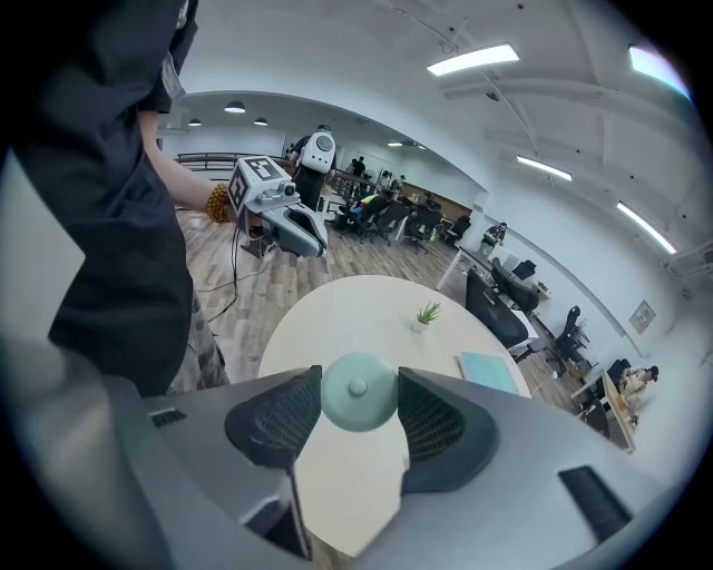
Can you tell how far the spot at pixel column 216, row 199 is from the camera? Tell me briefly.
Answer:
The range from the camera to the spot at pixel column 216, row 199 is 22.2 centimeters.
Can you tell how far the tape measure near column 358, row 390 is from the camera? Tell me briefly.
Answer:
The range from the camera to the tape measure near column 358, row 390 is 9.2 centimeters.
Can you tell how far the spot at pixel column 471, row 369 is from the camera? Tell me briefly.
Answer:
The range from the camera to the spot at pixel column 471, row 369 is 45.8 centimeters.
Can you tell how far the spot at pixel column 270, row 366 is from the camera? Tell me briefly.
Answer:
The range from the camera to the spot at pixel column 270, row 366 is 34.1 centimeters.
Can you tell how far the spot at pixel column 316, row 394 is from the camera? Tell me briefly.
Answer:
The range from the camera to the spot at pixel column 316, row 394 is 9.1 centimeters.
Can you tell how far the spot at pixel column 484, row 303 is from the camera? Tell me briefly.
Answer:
The range from the camera to the spot at pixel column 484, row 303 is 80.0 centimeters.
